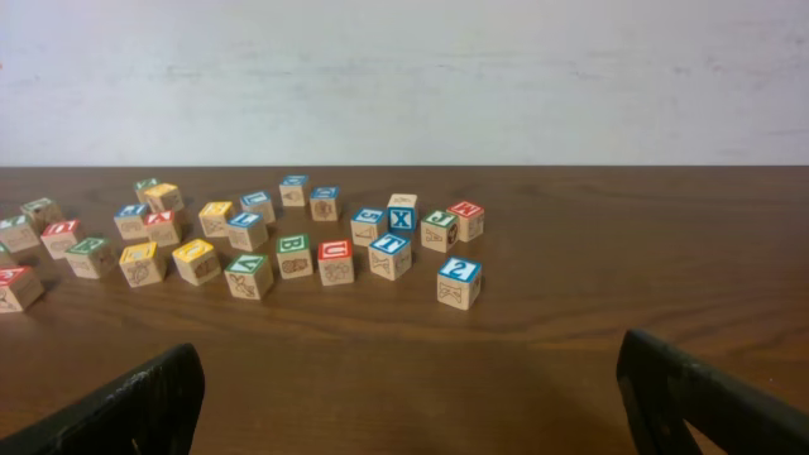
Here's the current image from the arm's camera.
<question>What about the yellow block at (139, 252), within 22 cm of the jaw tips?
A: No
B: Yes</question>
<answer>A</answer>
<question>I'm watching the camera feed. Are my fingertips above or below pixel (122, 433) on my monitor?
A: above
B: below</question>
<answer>A</answer>
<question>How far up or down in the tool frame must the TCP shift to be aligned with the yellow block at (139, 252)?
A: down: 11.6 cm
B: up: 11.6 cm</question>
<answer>A</answer>
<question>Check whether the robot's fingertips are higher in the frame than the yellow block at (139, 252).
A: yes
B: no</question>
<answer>B</answer>
